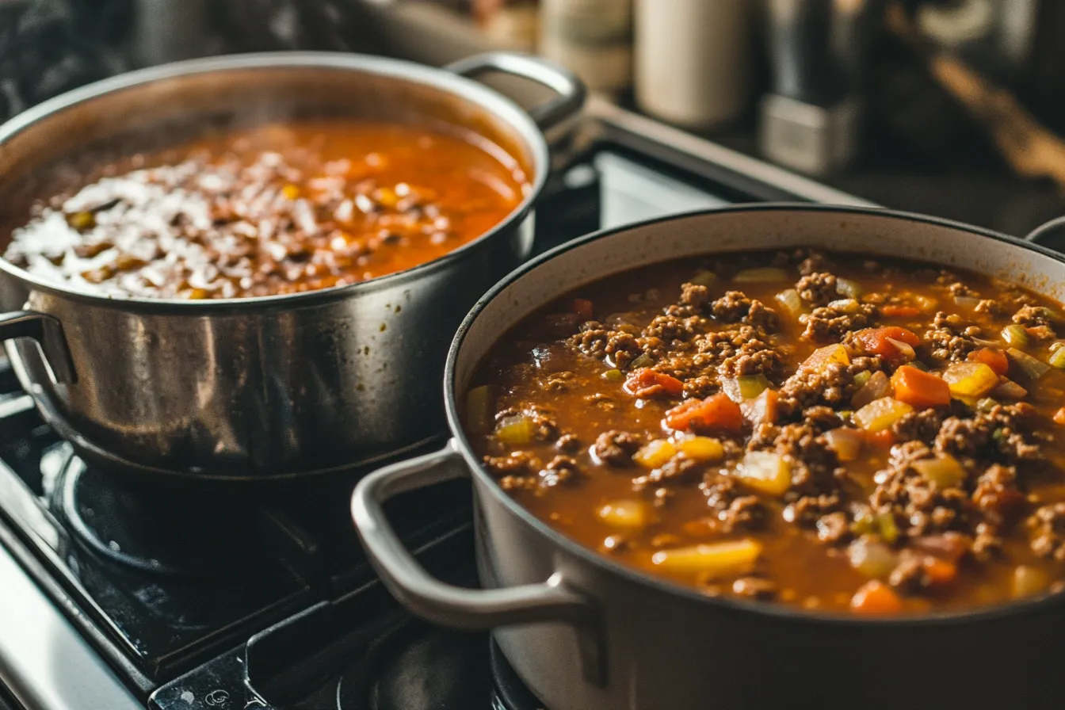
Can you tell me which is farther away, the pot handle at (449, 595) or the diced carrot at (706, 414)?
The diced carrot
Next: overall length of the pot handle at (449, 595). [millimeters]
107 mm
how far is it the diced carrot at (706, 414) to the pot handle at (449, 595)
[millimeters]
170 mm
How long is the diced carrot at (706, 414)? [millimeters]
32 mm
